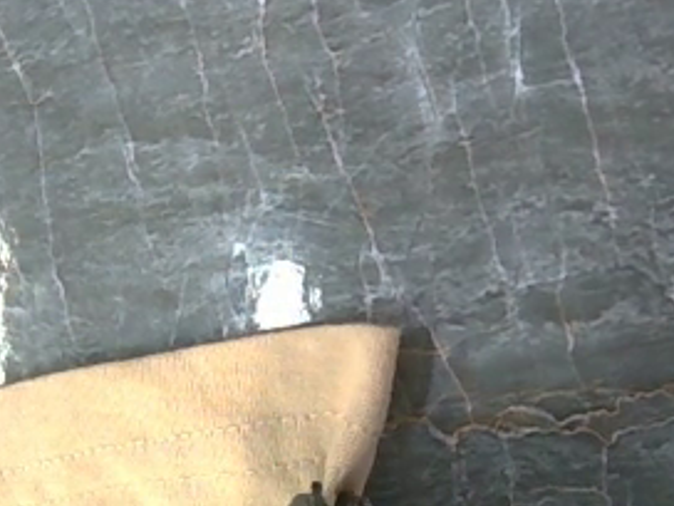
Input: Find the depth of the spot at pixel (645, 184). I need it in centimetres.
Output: Somewhere near 13.0cm.
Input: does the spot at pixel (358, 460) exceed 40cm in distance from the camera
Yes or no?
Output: No.
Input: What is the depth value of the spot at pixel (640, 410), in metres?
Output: The spot at pixel (640, 410) sits about 0.133m away.
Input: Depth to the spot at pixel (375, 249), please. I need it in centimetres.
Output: About 14.4cm from the camera.
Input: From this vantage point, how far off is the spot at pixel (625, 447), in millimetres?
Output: It's roughly 134mm from the lens.
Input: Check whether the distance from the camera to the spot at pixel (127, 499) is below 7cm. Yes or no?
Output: No.
